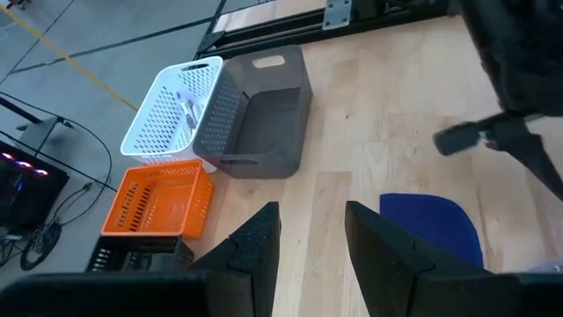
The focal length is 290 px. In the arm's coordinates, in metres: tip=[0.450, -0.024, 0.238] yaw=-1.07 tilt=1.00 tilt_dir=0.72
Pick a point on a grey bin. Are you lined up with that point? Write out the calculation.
Grey bin: pixel (249, 140)
Going straight down, the gripper lands at: (369, 306)
Error right in the picture: about -0.152 m
Error up in the picture: about 0.254 m
Picture right, in the arm's axes = (cos(yaw), sin(yaw)) = (cos(-1.07), sin(-1.07)) = (0.480, -0.877)
Picture up, in the arm's axes = (-sin(yaw), cos(yaw)) = (0.877, 0.480)
Move = error right * picture right + error up * picture up = -0.152 * (0.480, -0.877) + 0.254 * (0.877, 0.480) = (0.150, 0.255) m
New position = tip + move = (0.450, -0.024) + (0.150, 0.255) = (0.600, 0.231) m
Distance to move = sqrt(0.150^2 + 0.255^2) = 0.296 m
Lined up (within 0.02 m)? 0.296 >= 0.02, so no
